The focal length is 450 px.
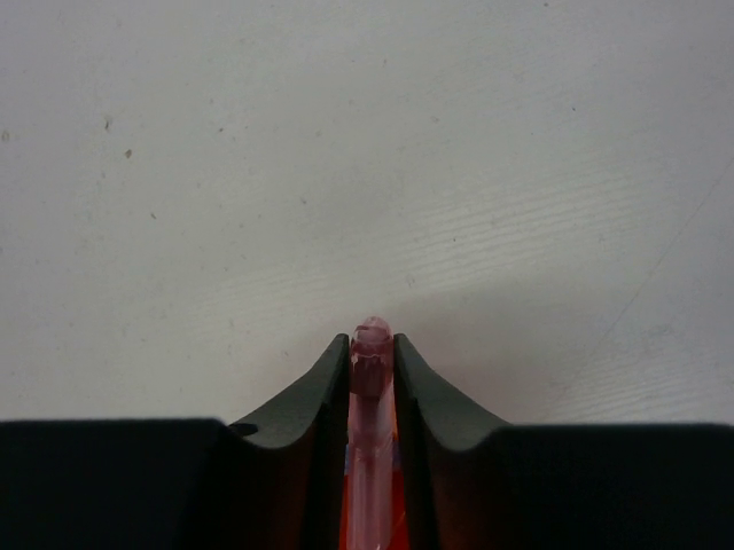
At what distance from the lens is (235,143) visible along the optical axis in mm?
284

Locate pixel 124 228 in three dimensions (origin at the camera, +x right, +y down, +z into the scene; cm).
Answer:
(-17.1, -3.6, 30.4)

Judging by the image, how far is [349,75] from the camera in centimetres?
26.7

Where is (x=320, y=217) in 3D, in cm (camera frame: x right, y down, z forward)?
(-3.3, -3.9, 27.1)

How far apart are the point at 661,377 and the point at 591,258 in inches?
2.76

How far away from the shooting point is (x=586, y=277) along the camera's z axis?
0.777ft

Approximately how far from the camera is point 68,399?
0.315 meters

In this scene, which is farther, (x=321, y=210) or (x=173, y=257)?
(x=173, y=257)

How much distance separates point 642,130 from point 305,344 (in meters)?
0.219

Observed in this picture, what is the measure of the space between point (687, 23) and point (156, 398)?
1.231 feet

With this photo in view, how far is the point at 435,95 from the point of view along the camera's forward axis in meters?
0.255

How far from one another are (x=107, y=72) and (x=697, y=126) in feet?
1.191

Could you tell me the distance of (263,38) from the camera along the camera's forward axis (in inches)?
11.01

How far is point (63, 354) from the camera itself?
1.037ft

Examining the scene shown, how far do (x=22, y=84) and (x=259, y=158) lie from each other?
20.1cm

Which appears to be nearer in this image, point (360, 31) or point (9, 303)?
point (360, 31)

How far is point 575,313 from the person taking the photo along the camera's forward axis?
23.8cm

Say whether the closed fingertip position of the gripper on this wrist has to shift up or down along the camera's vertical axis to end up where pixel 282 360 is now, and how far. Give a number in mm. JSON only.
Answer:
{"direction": "down", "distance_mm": 30}

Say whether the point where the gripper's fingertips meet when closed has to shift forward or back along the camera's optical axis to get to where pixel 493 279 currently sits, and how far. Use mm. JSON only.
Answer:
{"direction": "forward", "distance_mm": 98}

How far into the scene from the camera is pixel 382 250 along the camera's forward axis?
26.2cm

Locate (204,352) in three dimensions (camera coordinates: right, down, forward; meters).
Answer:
(-0.110, 0.045, 0.289)

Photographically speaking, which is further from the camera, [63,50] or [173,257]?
[63,50]

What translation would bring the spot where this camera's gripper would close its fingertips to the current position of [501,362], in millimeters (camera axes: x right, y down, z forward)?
(70, 26, 97)

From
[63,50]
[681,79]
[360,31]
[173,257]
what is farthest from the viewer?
[63,50]

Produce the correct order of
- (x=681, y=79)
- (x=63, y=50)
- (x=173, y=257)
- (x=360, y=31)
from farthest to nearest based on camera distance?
1. (x=63, y=50)
2. (x=173, y=257)
3. (x=360, y=31)
4. (x=681, y=79)

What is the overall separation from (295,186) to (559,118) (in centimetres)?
15.4

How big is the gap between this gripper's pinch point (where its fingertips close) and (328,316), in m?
0.123
